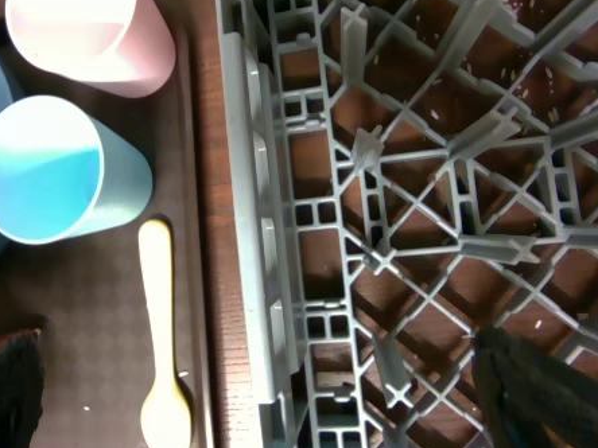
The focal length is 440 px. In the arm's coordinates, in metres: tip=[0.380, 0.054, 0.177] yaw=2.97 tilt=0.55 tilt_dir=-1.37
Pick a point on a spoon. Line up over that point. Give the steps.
Spoon: at (164, 417)
Spot straight below the gripper: (313, 289)
Error right in the picture ≈ -0.095 m
Error up in the picture ≈ -0.085 m
Picture right, in the arm's axes = (cos(yaw), sin(yaw)) = (cos(2.97), sin(2.97)) = (-0.985, 0.171)
Picture up, in the arm's axes = (-sin(yaw), cos(yaw)) = (-0.171, -0.985)
Move = error right × picture right + error up × picture up = -0.095 × (-0.985, 0.171) + (-0.085) × (-0.171, -0.985) = (0.108, 0.067) m
New position = tip + move = (0.380, 0.054) + (0.108, 0.067) = (0.488, 0.121) m
Distance to move = √(0.108² + 0.067²) = 0.127 m
Lined up already (within 0.02 m)? 0.127 ≥ 0.02, so no
